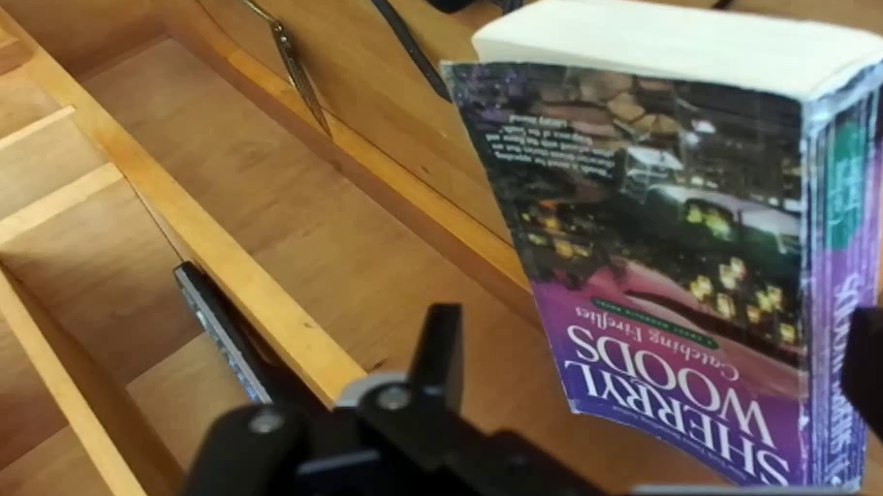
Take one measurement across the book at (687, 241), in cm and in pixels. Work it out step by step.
Physical size ≈ 11.1 cm
Edges: (508, 227), (877, 256)
Size in pixels = √((877 − 508)² + (256 − 227)²) = 370 px
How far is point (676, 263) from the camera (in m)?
0.201
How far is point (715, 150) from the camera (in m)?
0.164
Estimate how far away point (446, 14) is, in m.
0.352
